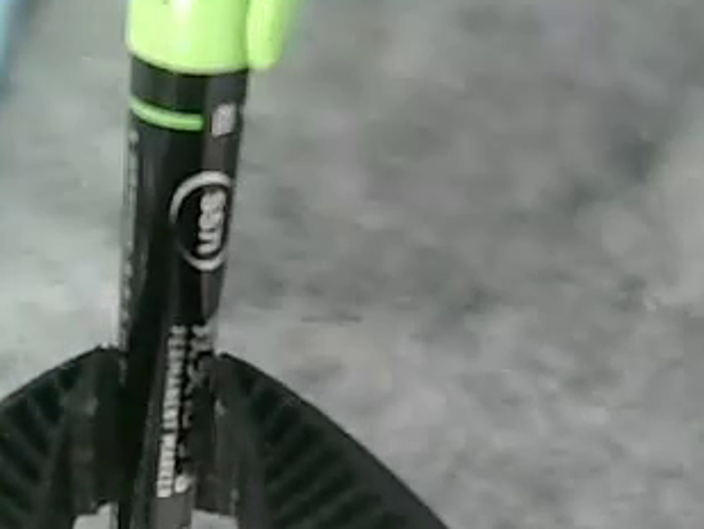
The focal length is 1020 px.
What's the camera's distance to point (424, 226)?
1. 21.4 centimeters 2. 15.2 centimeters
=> 2.
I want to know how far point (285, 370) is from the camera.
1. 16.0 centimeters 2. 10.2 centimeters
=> 1.
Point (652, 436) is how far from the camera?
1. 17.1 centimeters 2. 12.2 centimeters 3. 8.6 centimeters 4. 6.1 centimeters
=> 1.
